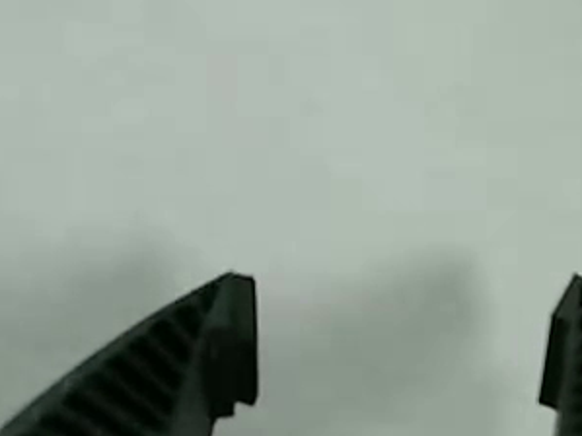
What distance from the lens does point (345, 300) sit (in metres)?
0.145

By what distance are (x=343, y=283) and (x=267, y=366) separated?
19 mm

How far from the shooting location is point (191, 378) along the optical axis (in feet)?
0.362

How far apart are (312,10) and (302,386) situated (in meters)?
0.064

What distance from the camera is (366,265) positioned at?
0.476ft

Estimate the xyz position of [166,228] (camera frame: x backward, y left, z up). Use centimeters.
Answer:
(-15.0, 2.1, -0.2)

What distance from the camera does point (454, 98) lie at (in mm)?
147

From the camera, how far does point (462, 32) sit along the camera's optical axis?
148 mm

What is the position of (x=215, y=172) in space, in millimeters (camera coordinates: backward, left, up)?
(-150, 13, 8)

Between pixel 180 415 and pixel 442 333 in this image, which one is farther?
pixel 442 333

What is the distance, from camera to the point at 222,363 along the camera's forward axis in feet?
0.388

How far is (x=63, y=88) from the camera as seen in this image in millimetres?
155

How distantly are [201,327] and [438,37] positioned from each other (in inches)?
2.59

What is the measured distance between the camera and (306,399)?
0.473 ft

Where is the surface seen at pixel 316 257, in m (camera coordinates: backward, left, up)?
(-0.146, -0.004, -0.007)

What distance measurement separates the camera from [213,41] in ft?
0.500

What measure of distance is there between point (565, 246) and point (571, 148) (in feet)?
0.053

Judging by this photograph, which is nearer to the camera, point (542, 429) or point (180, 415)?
point (180, 415)

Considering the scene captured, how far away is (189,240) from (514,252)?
2.12 inches

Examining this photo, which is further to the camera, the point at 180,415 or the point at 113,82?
the point at 113,82

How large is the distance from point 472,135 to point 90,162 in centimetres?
6.6
